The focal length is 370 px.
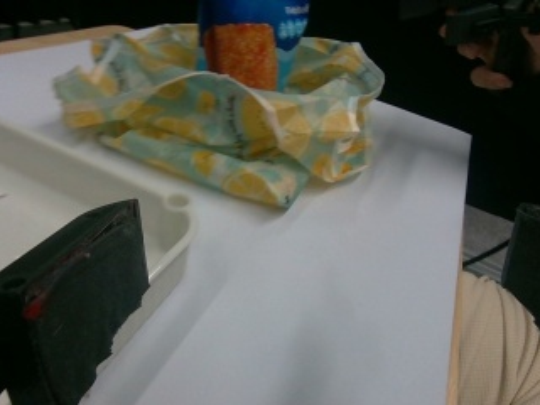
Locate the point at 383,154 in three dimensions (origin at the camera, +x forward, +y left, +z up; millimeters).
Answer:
(391, -124, 52)

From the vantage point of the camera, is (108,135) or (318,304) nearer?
(318,304)

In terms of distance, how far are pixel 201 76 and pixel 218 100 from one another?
2.1cm

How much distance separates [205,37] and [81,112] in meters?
0.110

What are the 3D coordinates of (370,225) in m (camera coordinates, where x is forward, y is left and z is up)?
(0.290, -0.081, -0.018)

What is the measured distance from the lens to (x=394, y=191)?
337 mm

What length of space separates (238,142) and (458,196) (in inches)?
8.79

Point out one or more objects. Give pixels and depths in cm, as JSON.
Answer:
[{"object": "crumpled lemon-print bag", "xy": [226, 118], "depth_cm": 28.3}, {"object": "empty white tray", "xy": [9, 220], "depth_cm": 22.7}]

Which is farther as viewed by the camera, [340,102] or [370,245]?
[340,102]

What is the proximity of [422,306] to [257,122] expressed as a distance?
17.4 centimetres

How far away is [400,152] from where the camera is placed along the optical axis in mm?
404

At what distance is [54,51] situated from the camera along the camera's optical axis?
439mm

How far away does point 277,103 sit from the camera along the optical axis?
26.2 centimetres

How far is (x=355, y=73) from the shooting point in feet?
1.221

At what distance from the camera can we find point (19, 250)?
21.2 centimetres

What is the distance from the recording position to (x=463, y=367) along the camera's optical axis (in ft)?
0.887

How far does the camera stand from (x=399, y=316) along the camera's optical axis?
0.223m

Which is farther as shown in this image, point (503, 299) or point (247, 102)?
point (503, 299)
